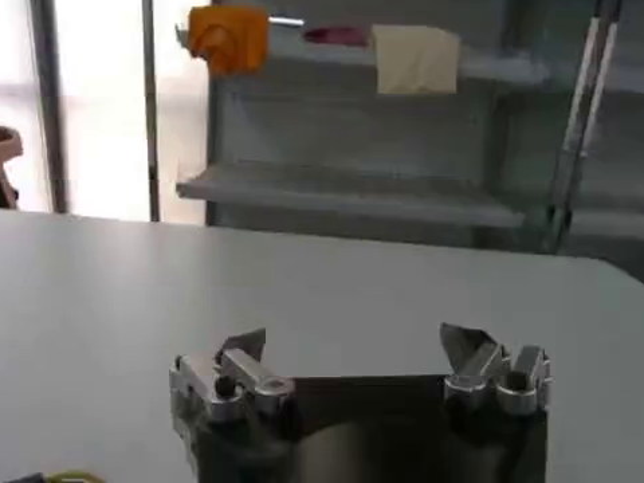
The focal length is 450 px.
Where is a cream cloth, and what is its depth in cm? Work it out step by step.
Position in the image: (416, 50)
Edge pixels: (377, 60), (459, 60)
Size in pixels = 459 − 377 = 82 px
True size ≈ 19.5 cm
Depth = focal length × true size ÷ size in pixels = 450 × 19.5 ÷ 82 = 107.0 cm
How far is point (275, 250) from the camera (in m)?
0.547
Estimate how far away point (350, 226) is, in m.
1.530
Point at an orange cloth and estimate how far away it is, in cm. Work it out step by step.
Position in the image: (228, 30)
Edge pixels: (188, 40), (267, 40)
Size in pixels = 267 − 188 = 79 px
True size ≈ 18.6 cm
Depth = focal length × true size ÷ size in pixels = 450 × 18.6 ÷ 79 = 105.9 cm
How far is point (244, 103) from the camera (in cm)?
145.5
